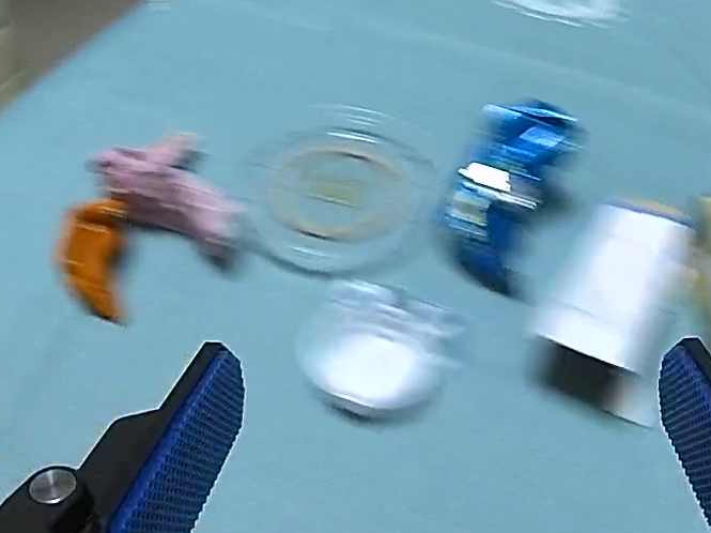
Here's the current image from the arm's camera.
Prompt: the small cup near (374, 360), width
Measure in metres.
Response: 0.053 metres.

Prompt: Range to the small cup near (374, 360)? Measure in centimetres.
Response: 22.4 centimetres.

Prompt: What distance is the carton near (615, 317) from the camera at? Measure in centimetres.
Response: 21.6 centimetres.

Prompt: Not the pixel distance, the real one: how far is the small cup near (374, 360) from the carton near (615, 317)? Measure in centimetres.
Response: 8.4 centimetres.

